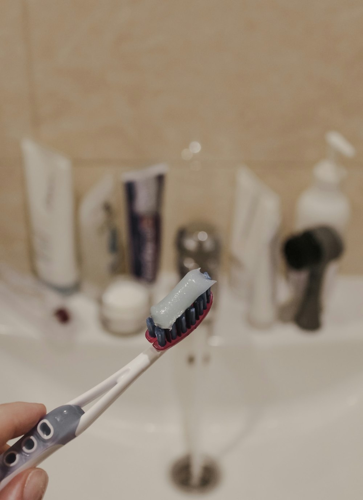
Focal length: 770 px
Operator: the soap dispenser at (323, 207) broader than 0.03 m
(yes/no)
Robot: yes
Operator: Along whichever side is longest, how long is the grey facial cleansing brush at (316, 265) (m)?
Robot: From one end to the other, the grey facial cleansing brush at (316, 265) is roughly 0.110 m.
Operator: What's the grasp width for the white tube at (51, 215) (m)?
Robot: The width of the white tube at (51, 215) is 0.048 m.
Operator: How long would a straight line from the white tube at (51, 215) to the grey facial cleansing brush at (316, 265) be (m)?
Robot: Measured point to point, the white tube at (51, 215) and the grey facial cleansing brush at (316, 265) are 0.298 m apart.
Operator: Bigger object, the white tube at (51, 215) or the dark blue toothpaste tube at (144, 218)? answer pls
Robot: Going by longest dimension, the larger of the white tube at (51, 215) and the dark blue toothpaste tube at (144, 218) is the white tube.
Operator: What's the minimum gripper opening that fits around the small white jar at (125, 306) (m)?
Robot: The small white jar at (125, 306) is approximately 0.055 m in width.
